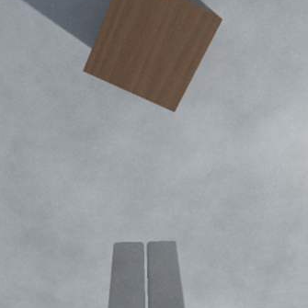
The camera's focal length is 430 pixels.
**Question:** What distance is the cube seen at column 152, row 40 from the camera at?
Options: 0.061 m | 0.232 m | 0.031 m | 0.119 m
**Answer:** 0.232 m

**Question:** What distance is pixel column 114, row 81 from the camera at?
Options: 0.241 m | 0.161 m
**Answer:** 0.241 m

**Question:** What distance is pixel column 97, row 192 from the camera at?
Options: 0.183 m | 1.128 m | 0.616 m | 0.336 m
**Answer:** 0.336 m

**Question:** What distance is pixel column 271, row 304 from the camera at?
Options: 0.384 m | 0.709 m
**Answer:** 0.384 m

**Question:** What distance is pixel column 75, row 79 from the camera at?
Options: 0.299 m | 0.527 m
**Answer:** 0.299 m

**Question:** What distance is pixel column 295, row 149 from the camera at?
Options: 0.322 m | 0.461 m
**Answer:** 0.322 m

